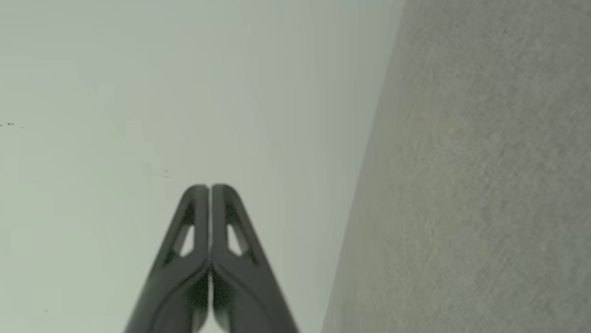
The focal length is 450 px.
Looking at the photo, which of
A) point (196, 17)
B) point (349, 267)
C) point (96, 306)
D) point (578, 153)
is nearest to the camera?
point (578, 153)

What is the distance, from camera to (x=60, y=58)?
1.848 ft

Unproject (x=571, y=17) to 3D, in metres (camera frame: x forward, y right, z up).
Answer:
(0.191, 0.104, 0.057)

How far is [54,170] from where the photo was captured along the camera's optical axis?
0.656m

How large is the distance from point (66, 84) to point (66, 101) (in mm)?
28

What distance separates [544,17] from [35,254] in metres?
0.824

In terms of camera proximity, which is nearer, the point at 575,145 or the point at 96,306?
the point at 575,145

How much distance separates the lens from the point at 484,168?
24.1 cm

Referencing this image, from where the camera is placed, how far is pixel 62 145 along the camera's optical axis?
635 millimetres

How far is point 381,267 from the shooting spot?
0.371 meters

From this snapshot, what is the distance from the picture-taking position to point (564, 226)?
0.193 meters

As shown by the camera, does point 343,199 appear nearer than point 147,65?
No

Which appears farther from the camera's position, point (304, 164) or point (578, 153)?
point (304, 164)

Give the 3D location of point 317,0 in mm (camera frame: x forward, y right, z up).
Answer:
(576, 26, 210)

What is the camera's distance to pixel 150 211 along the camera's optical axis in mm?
729

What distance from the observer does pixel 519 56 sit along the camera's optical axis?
21.8 cm

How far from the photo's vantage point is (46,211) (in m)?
0.697

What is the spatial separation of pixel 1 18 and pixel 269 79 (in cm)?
37.1

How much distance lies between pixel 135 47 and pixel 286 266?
485mm

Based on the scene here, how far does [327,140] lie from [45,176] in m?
0.457

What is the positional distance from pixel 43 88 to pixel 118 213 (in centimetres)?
24.6

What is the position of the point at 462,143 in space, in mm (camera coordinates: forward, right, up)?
(260, 88, 12)

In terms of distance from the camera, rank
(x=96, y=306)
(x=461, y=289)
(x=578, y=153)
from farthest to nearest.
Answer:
1. (x=96, y=306)
2. (x=461, y=289)
3. (x=578, y=153)
